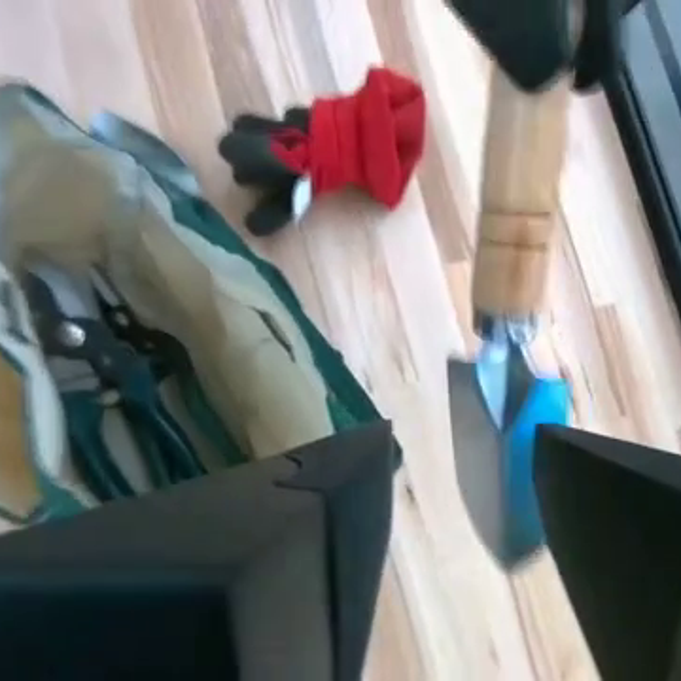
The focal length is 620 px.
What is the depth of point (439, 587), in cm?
39.9
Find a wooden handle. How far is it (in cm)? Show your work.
Pixel: (526, 114)
Edges: (508, 314), (530, 94)
Size in pixels = √((530 − 508)² + (314 − 94)²) = 221 px
Real size ≈ 4.8 cm
Distance from the camera = focal length × real size ÷ size in pixels = 620 × 4.8 ÷ 221 = 13.5 cm
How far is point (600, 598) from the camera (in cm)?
8.0
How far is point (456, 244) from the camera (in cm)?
46.3
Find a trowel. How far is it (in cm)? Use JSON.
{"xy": [506, 398], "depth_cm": 14.9}
